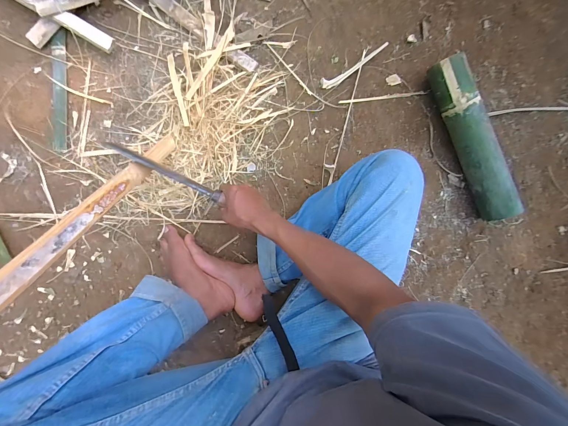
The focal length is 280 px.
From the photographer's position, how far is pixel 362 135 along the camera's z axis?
670 mm

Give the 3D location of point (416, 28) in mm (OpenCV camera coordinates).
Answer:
(326, -453, 683)

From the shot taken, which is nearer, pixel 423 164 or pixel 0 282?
pixel 0 282

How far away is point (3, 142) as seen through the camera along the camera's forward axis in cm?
62.8

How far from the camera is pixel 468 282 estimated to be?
2.232ft

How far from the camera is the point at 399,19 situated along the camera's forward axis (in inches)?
26.66

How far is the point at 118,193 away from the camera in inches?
18.21

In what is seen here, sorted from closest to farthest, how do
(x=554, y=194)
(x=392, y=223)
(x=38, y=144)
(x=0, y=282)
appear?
(x=0, y=282)
(x=392, y=223)
(x=38, y=144)
(x=554, y=194)

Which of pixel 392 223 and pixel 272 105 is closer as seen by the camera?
pixel 392 223

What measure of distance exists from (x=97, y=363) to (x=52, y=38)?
2.245 feet

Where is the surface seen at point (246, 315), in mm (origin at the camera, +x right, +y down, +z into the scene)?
(-79, 218, 590)

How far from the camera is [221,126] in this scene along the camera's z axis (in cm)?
62.6

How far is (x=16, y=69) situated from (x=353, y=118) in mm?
779

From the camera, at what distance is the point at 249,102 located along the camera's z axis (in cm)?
63.5

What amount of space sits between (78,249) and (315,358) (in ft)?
1.951

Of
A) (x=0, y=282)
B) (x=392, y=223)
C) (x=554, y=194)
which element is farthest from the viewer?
(x=554, y=194)

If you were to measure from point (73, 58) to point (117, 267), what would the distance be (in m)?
0.483

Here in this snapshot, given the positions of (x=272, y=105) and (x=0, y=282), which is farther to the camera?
(x=272, y=105)

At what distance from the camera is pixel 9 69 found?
2.053 feet

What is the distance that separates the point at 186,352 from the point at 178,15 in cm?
77.7

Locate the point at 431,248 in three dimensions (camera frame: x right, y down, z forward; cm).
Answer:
(35.7, 8.5, 67.2)

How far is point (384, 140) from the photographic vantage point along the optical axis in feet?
2.225

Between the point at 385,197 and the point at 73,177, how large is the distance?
67.8cm
